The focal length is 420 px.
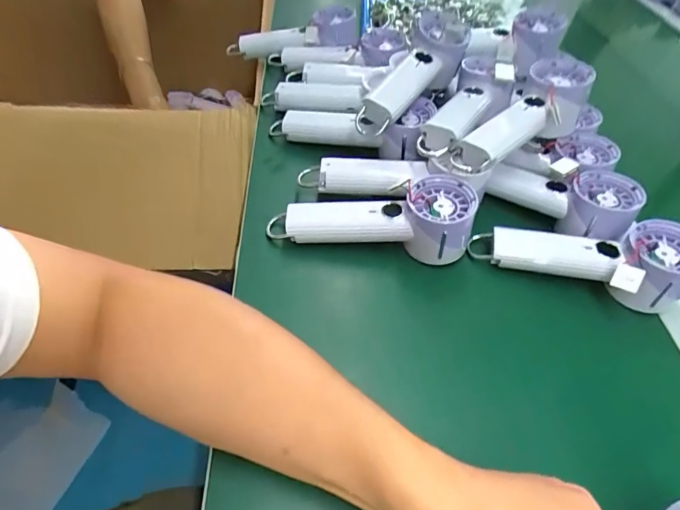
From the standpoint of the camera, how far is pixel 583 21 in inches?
36.43

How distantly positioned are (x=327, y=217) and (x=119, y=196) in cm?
42.4

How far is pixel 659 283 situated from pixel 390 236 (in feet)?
0.75

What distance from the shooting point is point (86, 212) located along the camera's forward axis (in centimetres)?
67.1

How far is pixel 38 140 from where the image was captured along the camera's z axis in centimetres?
59.4

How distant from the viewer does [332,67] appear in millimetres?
546

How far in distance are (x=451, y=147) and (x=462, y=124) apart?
0.206ft

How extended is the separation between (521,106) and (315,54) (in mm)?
298

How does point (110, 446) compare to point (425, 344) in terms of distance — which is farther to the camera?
point (110, 446)

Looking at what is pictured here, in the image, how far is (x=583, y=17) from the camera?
91.1cm

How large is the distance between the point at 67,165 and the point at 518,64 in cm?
64.5

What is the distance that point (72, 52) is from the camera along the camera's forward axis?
2.183 ft

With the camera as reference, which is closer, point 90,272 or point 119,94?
point 90,272

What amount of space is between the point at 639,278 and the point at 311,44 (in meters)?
0.47

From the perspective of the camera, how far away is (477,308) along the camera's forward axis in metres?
0.43

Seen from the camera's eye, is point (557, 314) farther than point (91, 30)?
No

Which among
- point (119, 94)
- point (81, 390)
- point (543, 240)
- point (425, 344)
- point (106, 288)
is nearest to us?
point (106, 288)

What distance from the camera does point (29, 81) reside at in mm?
698

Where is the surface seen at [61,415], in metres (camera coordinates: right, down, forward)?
(-0.660, 0.382, 0.987)

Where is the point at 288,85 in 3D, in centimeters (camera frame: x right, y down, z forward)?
(-6.5, -21.3, 52.1)

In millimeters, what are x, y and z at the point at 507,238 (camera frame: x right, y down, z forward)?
(160, -16, 397)

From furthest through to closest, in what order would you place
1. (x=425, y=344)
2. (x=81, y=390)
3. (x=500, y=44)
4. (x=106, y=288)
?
(x=81, y=390), (x=500, y=44), (x=425, y=344), (x=106, y=288)

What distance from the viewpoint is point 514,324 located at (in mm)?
434
